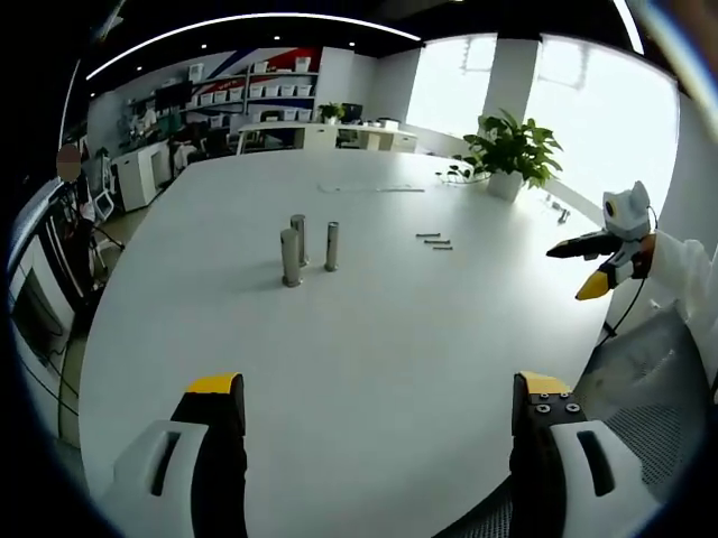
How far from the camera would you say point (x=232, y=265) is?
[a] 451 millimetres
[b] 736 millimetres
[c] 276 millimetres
c

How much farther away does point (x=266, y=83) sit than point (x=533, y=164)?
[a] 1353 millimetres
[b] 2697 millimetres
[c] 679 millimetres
b

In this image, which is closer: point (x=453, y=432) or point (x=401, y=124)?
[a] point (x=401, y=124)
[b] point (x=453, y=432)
b

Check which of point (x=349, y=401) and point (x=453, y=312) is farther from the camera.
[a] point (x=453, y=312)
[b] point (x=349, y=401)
a

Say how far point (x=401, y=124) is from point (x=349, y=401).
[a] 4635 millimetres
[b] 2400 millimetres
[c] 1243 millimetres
a

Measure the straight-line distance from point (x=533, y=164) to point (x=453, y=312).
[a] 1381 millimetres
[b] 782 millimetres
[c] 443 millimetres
b

